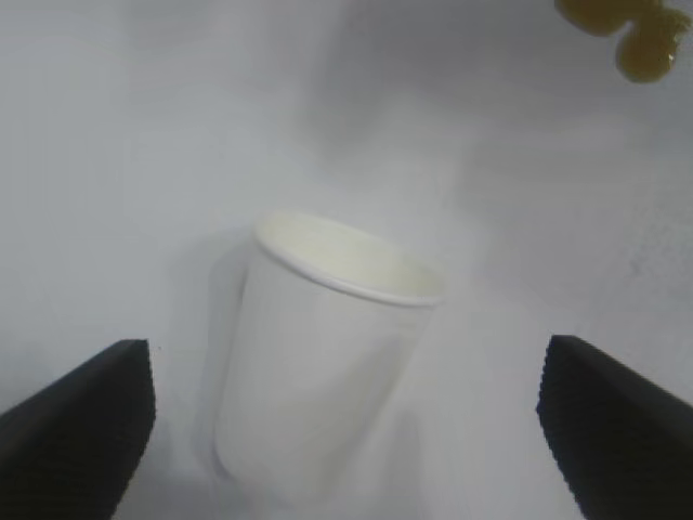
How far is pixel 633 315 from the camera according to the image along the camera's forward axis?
7.83 inches

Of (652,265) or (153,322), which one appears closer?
(652,265)

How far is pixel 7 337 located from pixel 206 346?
0.289ft

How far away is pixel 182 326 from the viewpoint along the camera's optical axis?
0.23 meters

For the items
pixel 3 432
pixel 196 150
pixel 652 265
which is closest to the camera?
pixel 3 432

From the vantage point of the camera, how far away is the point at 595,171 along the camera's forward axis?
0.20 meters

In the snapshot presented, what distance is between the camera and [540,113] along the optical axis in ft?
0.66

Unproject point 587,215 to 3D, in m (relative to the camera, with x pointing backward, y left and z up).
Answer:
(-0.201, -0.084, 0.011)

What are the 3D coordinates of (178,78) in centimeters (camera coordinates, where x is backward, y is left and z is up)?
(-22.4, 7.0, 6.6)

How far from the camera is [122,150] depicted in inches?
8.97

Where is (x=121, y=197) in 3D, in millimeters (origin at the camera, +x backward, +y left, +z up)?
(-228, 94, 19)

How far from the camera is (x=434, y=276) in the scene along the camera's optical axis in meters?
0.21

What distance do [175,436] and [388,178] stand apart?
0.13m

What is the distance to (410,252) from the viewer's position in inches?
8.30

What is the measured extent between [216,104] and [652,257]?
0.563 ft

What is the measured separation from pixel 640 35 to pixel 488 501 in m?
0.17

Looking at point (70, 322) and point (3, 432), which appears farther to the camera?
point (70, 322)

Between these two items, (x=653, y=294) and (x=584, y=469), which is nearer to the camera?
(x=584, y=469)

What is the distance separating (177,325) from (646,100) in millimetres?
195

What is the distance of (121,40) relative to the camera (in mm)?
227

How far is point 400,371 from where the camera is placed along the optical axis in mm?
210

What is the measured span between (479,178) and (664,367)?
0.304ft

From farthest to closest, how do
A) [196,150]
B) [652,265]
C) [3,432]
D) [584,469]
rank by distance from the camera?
[196,150] > [652,265] > [584,469] > [3,432]
